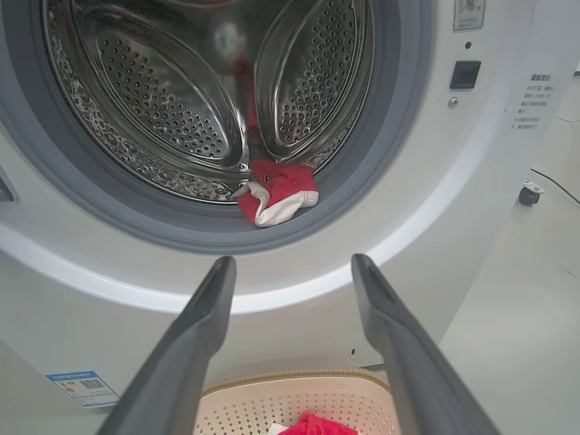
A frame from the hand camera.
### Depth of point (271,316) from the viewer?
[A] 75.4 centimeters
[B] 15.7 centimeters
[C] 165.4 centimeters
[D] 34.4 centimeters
[D]

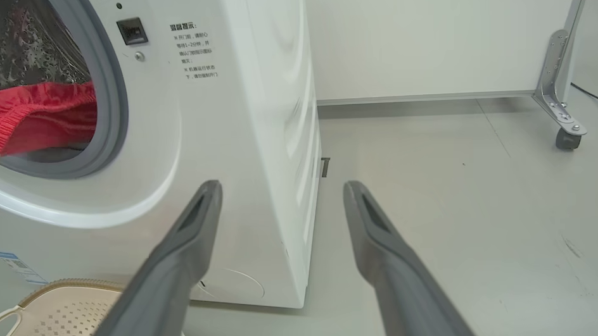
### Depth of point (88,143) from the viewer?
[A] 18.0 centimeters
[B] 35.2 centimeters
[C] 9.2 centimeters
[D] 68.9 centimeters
[B]

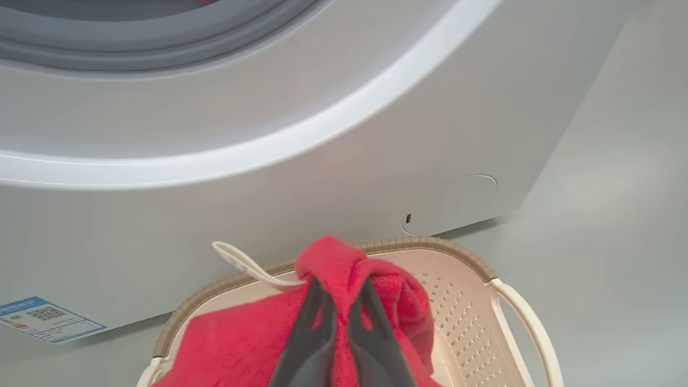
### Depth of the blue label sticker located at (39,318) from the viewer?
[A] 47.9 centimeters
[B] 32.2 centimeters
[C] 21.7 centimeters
[B]

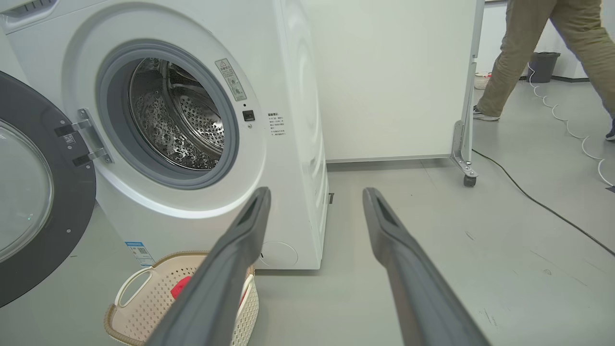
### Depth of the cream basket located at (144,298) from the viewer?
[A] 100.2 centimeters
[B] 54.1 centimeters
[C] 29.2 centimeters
[B]

